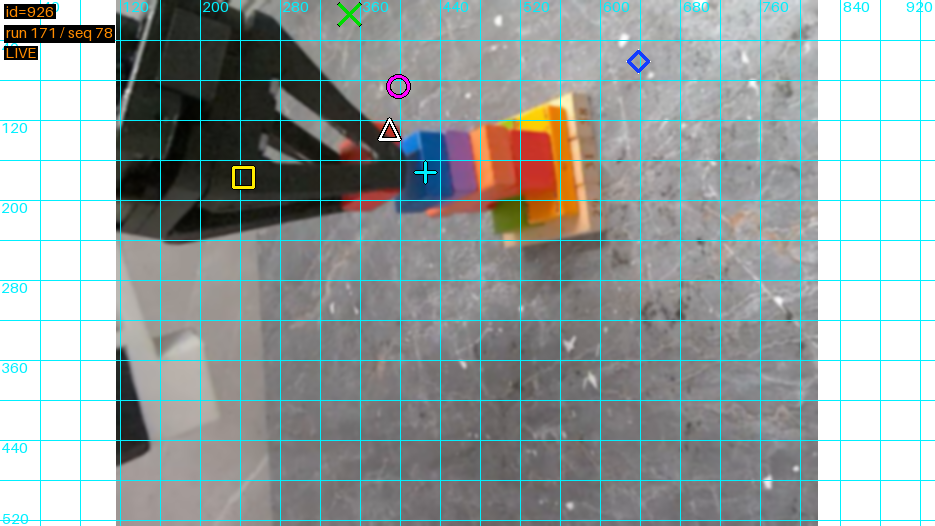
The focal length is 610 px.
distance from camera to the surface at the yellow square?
22.6 centimeters
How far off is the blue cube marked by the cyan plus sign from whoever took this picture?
29.2 centimeters
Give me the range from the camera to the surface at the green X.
56.4 centimeters
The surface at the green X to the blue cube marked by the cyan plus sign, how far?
33.2 centimeters
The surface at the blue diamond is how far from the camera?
30.7 centimeters
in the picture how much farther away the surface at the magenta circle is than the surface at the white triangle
21.5 centimeters
